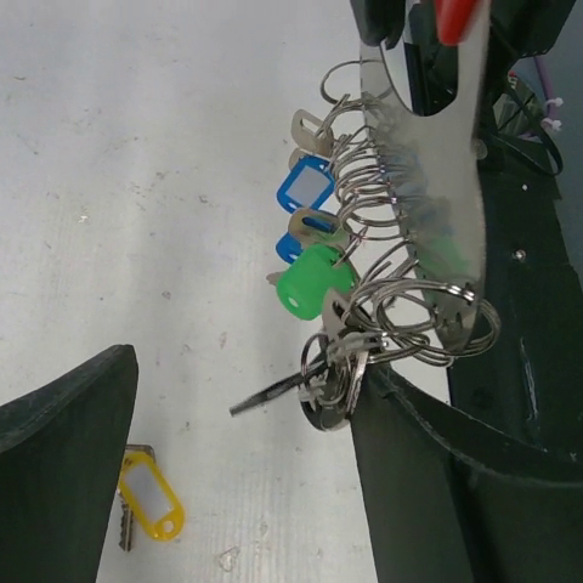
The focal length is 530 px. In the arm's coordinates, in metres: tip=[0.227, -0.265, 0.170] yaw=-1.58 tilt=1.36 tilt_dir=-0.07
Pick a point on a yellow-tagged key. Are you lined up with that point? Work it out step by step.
Yellow-tagged key: pixel (145, 488)
Spot straight below the gripper: (173, 454)
Offset right in the picture ≈ -0.014 m
Offset up in the picture ≈ -0.019 m
Picture right, in the arm's axes = (cos(yaw), sin(yaw)) = (cos(-1.58), sin(-1.58)) = (-0.009, -1.000)
Picture up, in the arm's axes = (-sin(yaw), cos(yaw)) = (1.000, -0.009)
Move = offset right * picture right + offset up * picture up = -0.014 * (-0.009, -1.000) + (-0.019) * (1.000, -0.009) = (-0.019, 0.014) m
Goal = tip + move = (0.227, -0.265) + (-0.019, 0.014) = (0.208, -0.251) m
Length of the move = sqrt((-0.019)^2 + 0.014^2) = 0.024 m
Lined up (within 0.02 m)? 0.024 >= 0.02, so no
